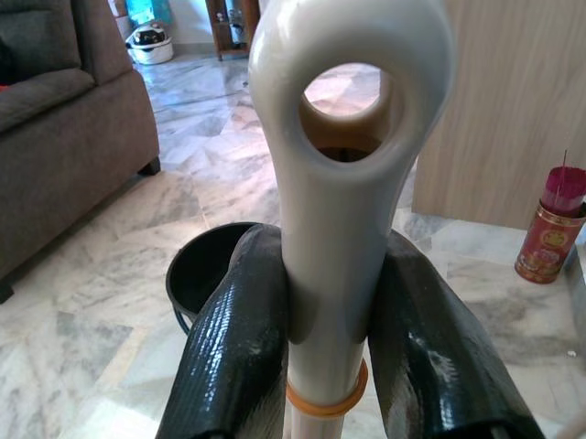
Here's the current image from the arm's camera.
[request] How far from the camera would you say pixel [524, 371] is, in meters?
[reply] 0.853 m
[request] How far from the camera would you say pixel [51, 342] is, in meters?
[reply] 1.050 m
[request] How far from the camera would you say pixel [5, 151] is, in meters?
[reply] 1.057 m
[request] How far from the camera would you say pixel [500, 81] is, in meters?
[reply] 0.979 m
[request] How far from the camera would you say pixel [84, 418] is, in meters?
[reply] 0.873 m
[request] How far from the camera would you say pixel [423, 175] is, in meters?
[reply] 1.223 m
